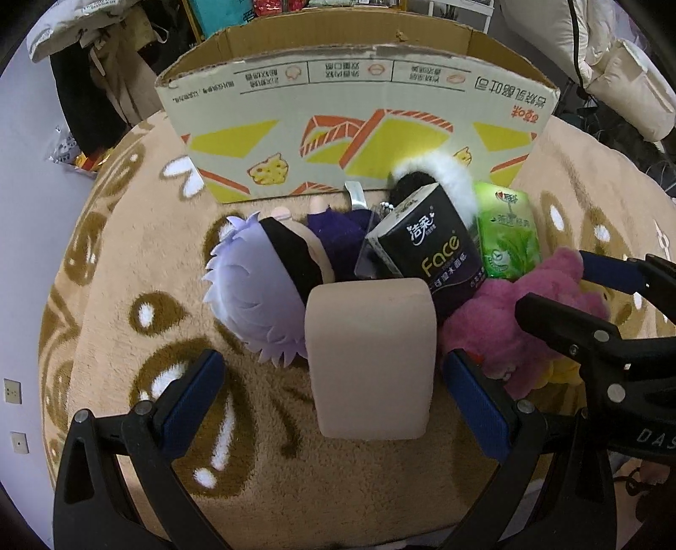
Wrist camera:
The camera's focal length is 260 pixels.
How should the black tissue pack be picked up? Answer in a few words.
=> Gently, by its sides, without crushing it
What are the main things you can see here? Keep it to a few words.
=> Cardboard box, plush toys, tissue packs, beige block, patterned blanket, gripper
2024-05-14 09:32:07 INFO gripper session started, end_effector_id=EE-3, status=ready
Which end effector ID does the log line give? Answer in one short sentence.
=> The log line gives the end effector ID as EE-3.
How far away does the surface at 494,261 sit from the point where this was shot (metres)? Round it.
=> 0.14 meters.
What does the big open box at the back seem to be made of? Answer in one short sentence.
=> It seems to be made of printed cardboard.
